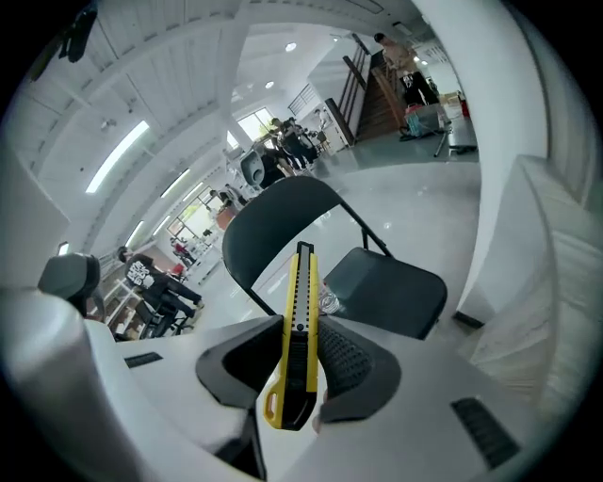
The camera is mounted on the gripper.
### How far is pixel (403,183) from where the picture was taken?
1281 millimeters

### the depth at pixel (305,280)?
120 millimeters

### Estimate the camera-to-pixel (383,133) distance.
2405 millimeters

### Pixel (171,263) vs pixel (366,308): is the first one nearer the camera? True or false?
false

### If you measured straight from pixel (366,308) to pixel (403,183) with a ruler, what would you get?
1532 millimeters

